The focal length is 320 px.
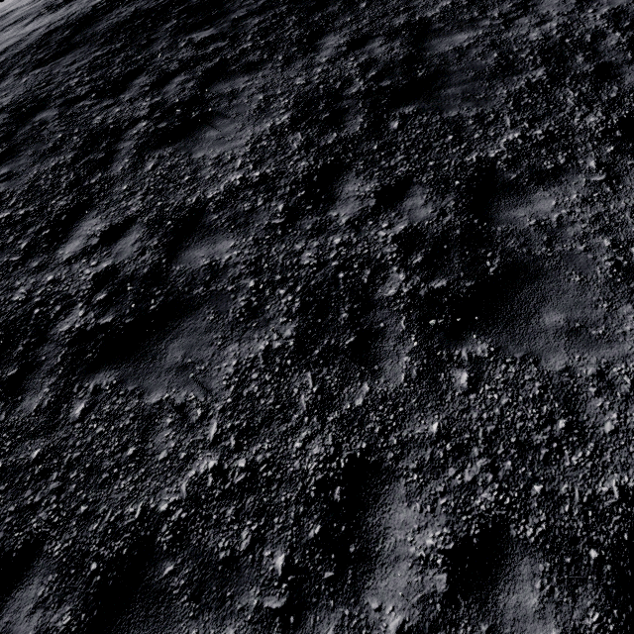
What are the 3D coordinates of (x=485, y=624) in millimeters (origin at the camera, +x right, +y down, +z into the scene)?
(1245, 2267, 2336)

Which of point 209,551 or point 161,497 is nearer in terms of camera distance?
point 209,551

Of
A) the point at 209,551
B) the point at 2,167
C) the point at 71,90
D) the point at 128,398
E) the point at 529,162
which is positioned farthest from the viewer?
the point at 71,90

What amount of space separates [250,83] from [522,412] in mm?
7077

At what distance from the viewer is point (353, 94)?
5516 mm

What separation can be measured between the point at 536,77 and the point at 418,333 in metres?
4.95

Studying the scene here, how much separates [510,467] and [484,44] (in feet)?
22.7

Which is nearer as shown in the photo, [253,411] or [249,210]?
[253,411]

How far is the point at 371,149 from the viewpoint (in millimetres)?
4871

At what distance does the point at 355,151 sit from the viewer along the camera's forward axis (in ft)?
16.1

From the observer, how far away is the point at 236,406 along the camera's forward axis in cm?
333

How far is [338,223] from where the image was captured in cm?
429

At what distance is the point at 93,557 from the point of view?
9.46 feet

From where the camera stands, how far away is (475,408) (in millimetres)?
3012

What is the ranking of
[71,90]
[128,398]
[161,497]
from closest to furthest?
[161,497] → [128,398] → [71,90]

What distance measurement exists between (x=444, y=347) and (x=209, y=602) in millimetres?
3100

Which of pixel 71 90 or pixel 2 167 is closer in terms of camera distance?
pixel 2 167

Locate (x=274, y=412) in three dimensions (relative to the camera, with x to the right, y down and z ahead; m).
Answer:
(-0.43, 0.98, 3.25)

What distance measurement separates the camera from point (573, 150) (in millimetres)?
4312

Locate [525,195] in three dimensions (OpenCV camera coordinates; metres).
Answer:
(2.68, -1.56, 4.07)

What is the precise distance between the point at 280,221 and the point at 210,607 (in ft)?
13.7

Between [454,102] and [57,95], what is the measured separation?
843 cm

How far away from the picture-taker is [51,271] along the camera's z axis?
15.2ft
